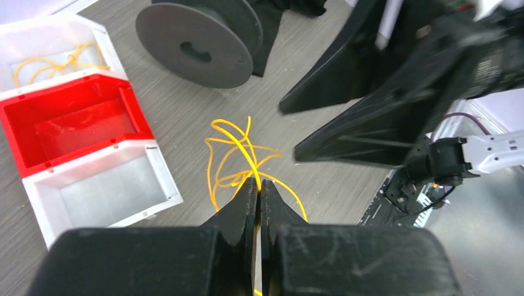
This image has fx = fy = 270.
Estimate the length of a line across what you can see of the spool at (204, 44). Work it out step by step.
Real span ~ 20.4 cm
Edge pixels: (143, 44), (261, 44)
Apparent span = 261 - 143 = 118 px
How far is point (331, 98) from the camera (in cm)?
22.9
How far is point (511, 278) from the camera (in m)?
0.607
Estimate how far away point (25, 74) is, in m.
0.465
